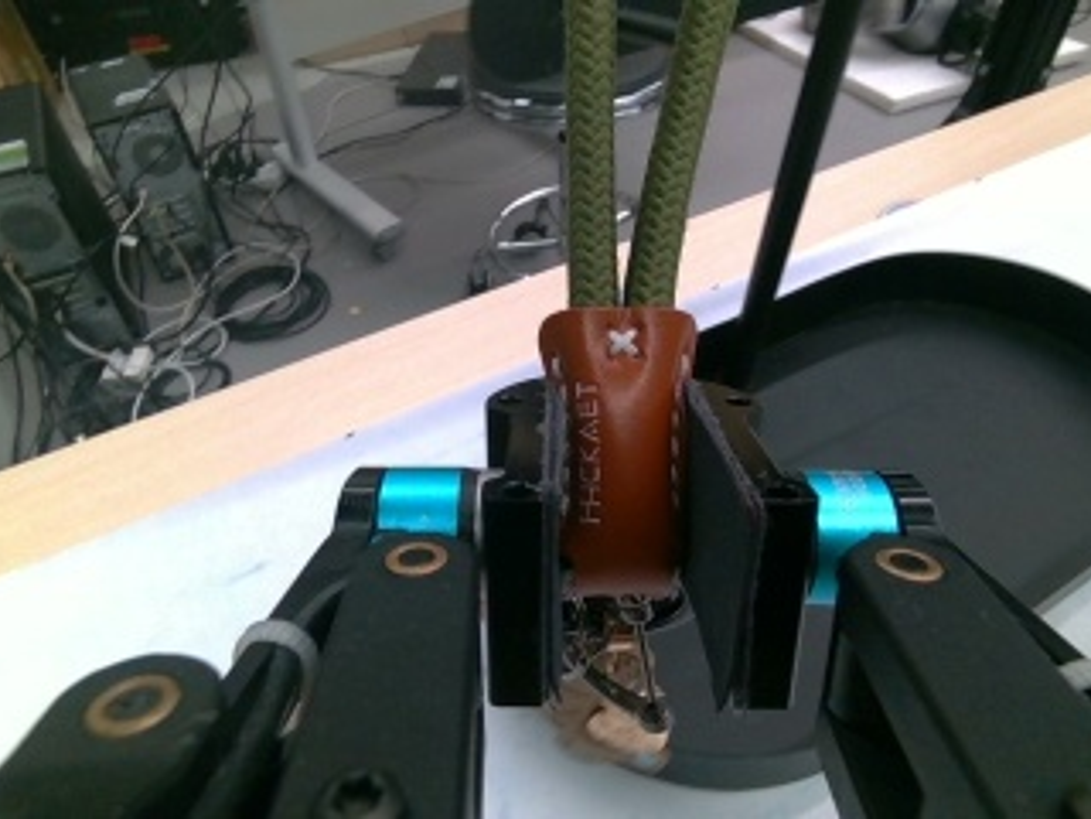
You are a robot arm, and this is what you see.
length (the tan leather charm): 34 mm
